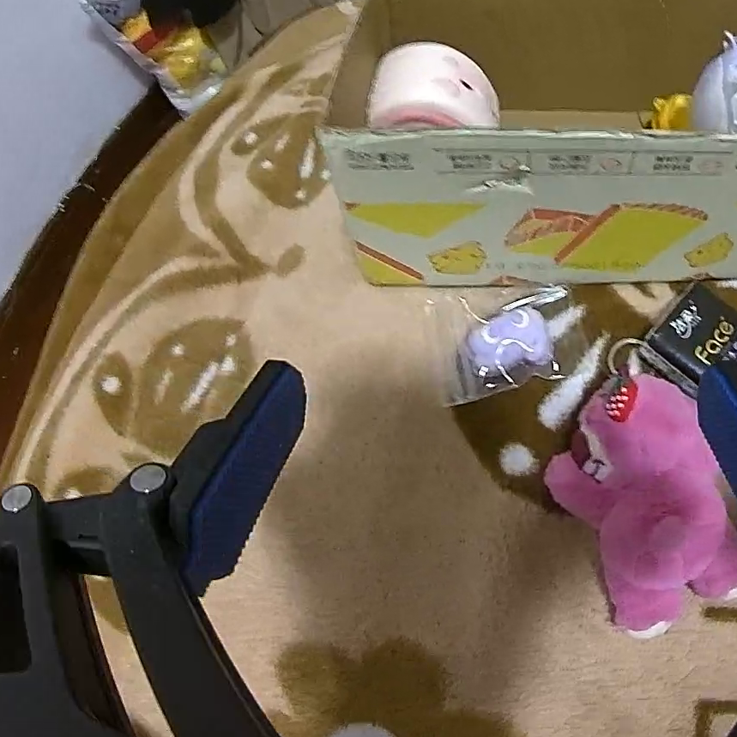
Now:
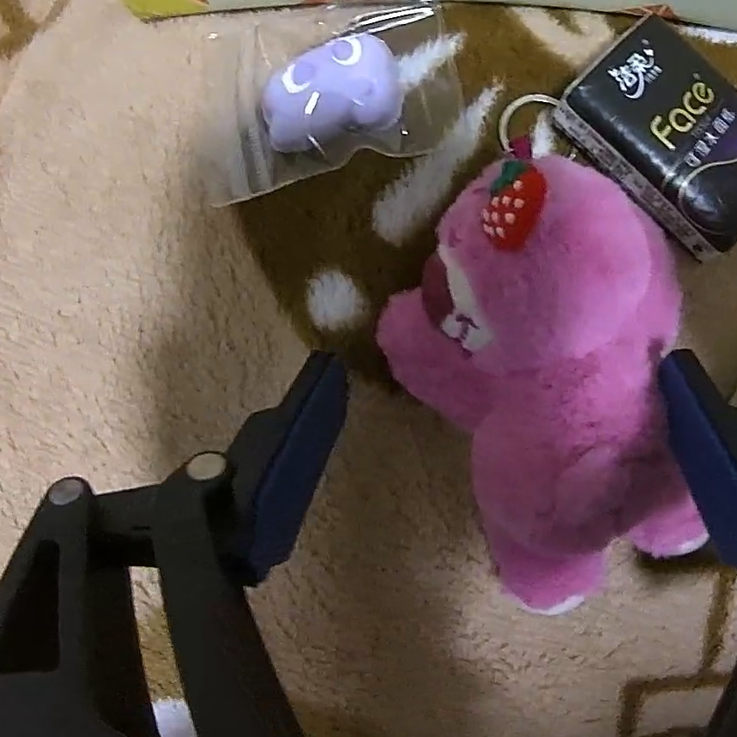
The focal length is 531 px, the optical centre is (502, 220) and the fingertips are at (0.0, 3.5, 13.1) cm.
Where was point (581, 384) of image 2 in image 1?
[660, 488]
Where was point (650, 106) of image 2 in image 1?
[695, 341]
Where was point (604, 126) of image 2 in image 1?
[668, 355]
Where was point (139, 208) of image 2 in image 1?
[386, 404]
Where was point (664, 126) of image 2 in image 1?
[703, 351]
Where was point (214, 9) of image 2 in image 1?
[426, 284]
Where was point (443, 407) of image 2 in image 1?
[582, 513]
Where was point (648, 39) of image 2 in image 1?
[693, 300]
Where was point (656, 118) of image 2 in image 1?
[698, 347]
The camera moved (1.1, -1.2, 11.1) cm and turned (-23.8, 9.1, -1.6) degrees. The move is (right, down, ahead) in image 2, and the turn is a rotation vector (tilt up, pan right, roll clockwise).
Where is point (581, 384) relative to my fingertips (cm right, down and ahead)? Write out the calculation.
Same point in image 1: (660, 488)
Lens distortion: too large to triangulate
Depth by eye ≈ 10.3 cm
Right of the camera = (x - centre x) * depth / focal length = (581 - 502) * 10.3 / 531 = 1.5 cm
Down from the camera = (y - centre y) * depth / focal length = (384 - 220) * 10.3 / 531 = 3.2 cm
Offset = (right, down, depth) - fingertips = (1.5, 3.2, 10.3) - (0.0, 3.5, 13.1) = (1.5, -0.3, -2.8) cm
Between the fingers? maybe
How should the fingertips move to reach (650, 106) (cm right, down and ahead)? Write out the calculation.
Same point in image 1: (695, 341)
Lens distortion: too large to triangulate
Depth by eye ≈ 14.0 cm
Right of the camera ≈ 4.1 cm
Down from the camera ≈ -3.1 cm
Offset = (right, down, depth) - fingertips = (4.1, -3.1, 14.0) - (0.0, 3.5, 13.1) = (4.1, -6.6, 0.9) cm
Between the fingers? no
